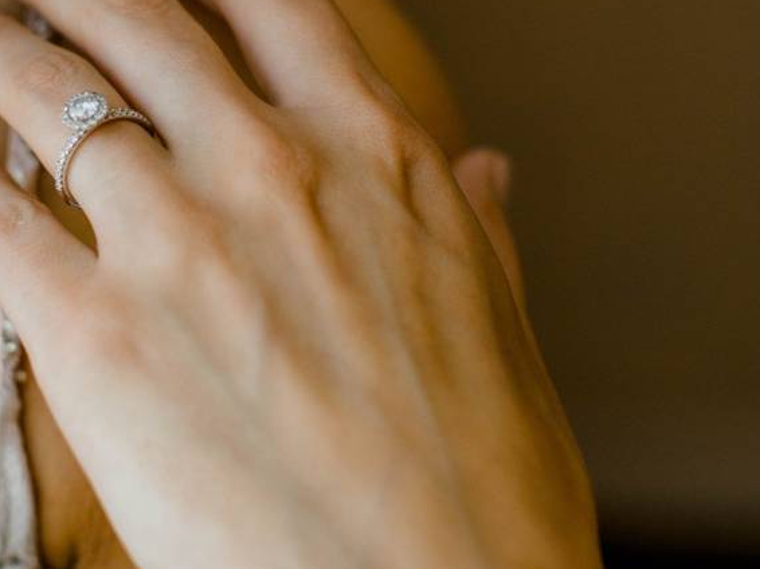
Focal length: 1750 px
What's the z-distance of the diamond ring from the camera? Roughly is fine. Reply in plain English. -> Along the camera's viewing axis, the diamond ring is 319mm out.
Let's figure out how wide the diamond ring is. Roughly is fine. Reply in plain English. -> The diamond ring is roughly 19mm across.
